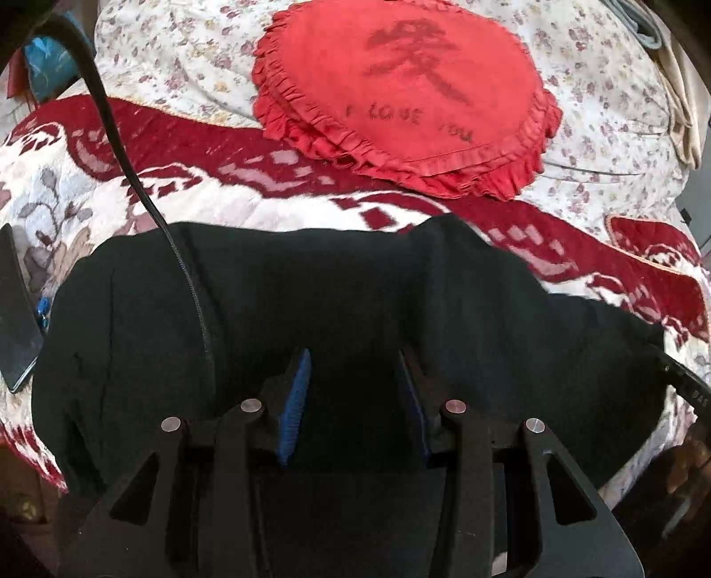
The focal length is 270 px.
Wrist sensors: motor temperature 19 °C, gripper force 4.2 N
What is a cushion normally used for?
A cushion is normally used to make sitting or leaning more comfortable.
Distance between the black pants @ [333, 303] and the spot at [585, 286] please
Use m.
0.265 m
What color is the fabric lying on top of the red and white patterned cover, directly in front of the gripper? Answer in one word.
Black
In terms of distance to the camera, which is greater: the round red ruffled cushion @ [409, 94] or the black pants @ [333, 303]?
The round red ruffled cushion
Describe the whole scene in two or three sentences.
A black piece of fabric lies on a patterned red and white cover, with a gripper's dark jaws reaching in from the bottom. Behind it is a red frilled cushion with a dark character and English words on it, resting against floral fabric. A dark, flat object lies at the left edge.
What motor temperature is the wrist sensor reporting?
The motor temperature is 19 °C.
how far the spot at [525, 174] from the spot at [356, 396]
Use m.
0.350 m
